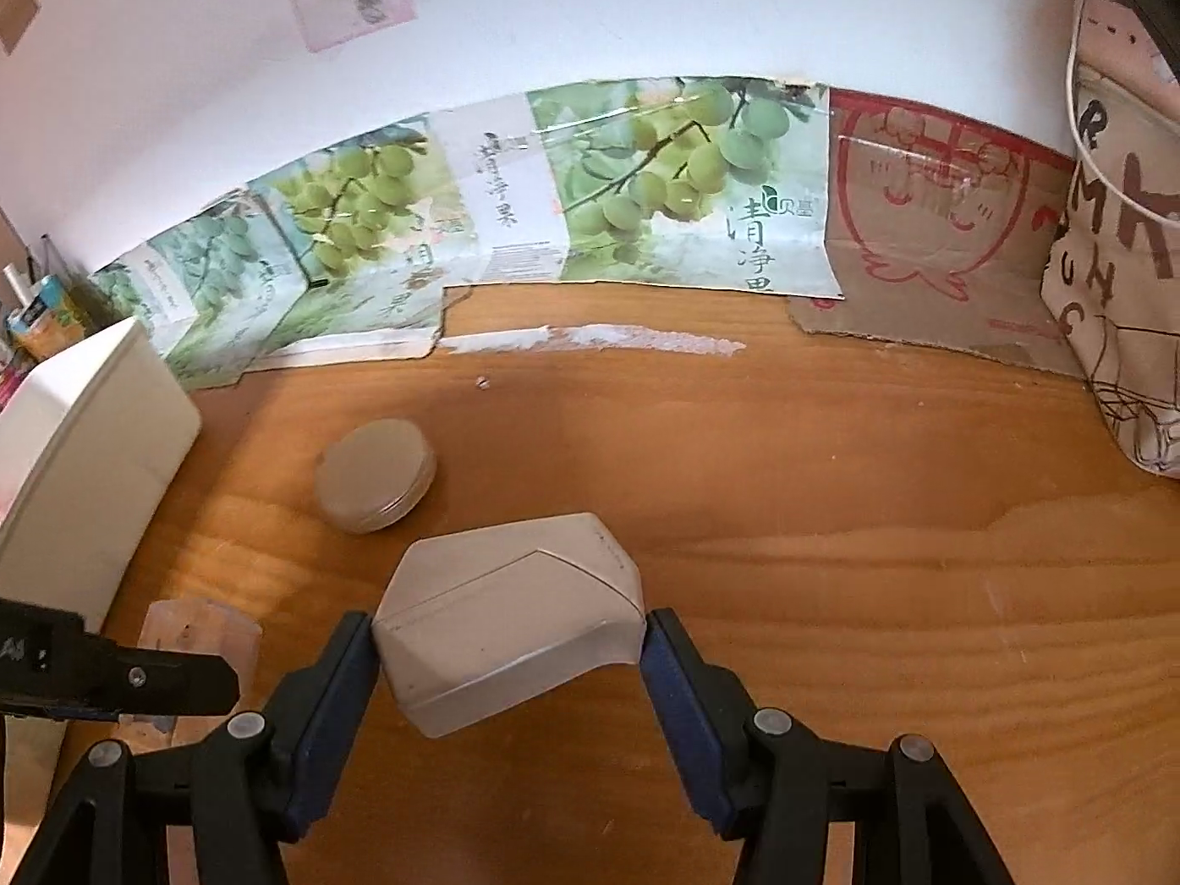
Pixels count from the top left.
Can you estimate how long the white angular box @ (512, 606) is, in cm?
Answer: 5.8 cm
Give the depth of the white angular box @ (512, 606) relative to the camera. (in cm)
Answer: 10.6 cm
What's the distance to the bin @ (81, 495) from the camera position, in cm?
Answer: 20.8 cm
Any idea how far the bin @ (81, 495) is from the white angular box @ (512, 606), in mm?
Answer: 251 mm
